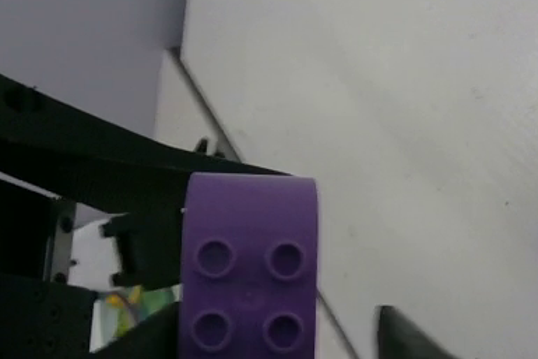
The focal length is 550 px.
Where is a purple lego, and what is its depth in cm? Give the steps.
Location: (252, 225)
Edges: (182, 295), (316, 299)
Size in the image = √((316 - 182)² + (299 - 295)²) = 134 px
Real size ≈ 3.0 cm
Depth = focal length · real size / size in the image = 550 · 3.0 / 134 = 12.3 cm
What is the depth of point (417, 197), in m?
0.362
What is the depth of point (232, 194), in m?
0.129
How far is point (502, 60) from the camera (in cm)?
28.4
